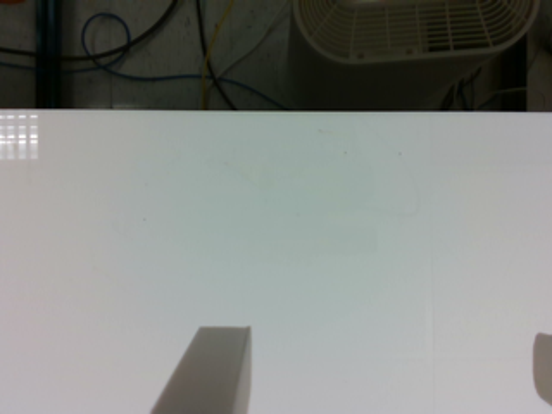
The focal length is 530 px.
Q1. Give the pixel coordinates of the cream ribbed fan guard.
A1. (x=414, y=30)

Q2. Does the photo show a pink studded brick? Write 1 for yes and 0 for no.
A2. 0

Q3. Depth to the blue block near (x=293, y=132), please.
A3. I don't see any blue block in this image.

